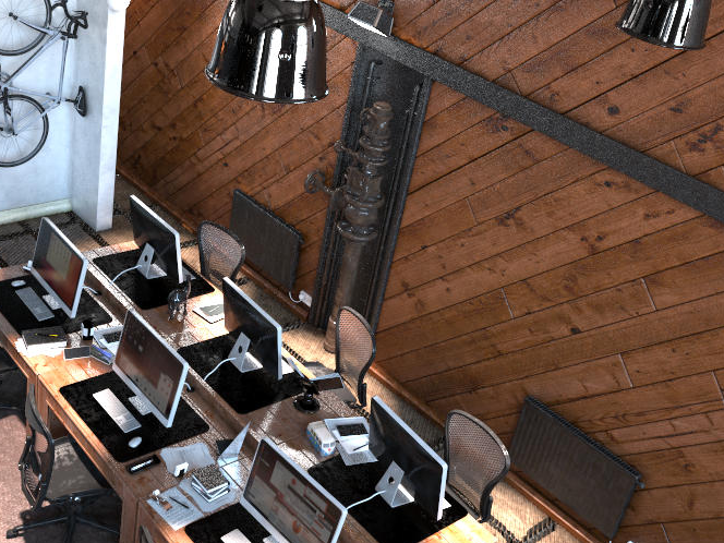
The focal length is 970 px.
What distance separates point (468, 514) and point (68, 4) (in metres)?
6.01

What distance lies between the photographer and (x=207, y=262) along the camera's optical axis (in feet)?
27.4

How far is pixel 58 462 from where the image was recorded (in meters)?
6.27

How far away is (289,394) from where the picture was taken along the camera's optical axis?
688cm

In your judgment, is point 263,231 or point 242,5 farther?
point 263,231

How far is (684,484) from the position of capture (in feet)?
21.5

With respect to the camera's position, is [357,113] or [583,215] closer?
[583,215]

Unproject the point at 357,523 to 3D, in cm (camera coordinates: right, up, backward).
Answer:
(-3, -154, -592)

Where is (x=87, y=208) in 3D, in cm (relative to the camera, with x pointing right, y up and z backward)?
(-281, 64, -983)

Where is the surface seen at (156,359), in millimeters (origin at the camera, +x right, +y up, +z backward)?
(-1330, -567, -6241)

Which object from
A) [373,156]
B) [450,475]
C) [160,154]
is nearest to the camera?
[450,475]

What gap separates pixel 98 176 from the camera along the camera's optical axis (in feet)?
31.2

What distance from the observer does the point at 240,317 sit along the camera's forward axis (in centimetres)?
691

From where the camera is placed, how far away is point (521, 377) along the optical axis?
24.2ft

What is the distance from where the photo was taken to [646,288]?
6404mm

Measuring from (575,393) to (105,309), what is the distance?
11.7ft

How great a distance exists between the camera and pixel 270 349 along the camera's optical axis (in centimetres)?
674

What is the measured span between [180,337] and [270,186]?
231cm

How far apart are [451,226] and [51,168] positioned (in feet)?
14.8

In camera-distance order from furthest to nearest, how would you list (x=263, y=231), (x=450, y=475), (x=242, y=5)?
(x=263, y=231) → (x=450, y=475) → (x=242, y=5)

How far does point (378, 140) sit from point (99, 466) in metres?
3.33

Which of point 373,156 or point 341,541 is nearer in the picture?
point 341,541

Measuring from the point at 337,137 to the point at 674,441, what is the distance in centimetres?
367
